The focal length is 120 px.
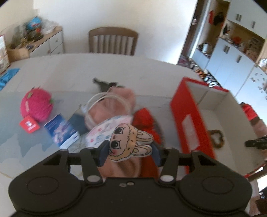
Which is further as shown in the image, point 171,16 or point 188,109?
point 171,16

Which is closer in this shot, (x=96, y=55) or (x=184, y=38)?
(x=96, y=55)

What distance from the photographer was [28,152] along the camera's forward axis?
218 mm

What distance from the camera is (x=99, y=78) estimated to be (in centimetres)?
43.3

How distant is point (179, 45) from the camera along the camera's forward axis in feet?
3.858

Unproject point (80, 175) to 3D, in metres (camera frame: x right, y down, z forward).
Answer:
(-0.102, 0.124, 0.211)

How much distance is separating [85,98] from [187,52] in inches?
130.65

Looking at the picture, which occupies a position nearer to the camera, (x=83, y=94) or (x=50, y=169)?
(x=50, y=169)

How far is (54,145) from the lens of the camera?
249mm

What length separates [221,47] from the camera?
1689 millimetres

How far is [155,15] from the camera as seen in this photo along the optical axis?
925 mm

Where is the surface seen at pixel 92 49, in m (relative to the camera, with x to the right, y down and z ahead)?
(-0.378, -0.614, 1.042)

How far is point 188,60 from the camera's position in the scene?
2.734m

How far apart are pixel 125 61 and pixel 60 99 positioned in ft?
1.139

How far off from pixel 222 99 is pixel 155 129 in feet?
0.948

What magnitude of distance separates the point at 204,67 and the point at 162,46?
175.2cm

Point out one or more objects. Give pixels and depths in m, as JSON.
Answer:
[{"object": "bunny plush", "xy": [129, 144], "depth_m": 0.136}, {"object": "table", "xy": [70, 67], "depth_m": 0.465}]

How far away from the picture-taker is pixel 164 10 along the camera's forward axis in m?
0.879
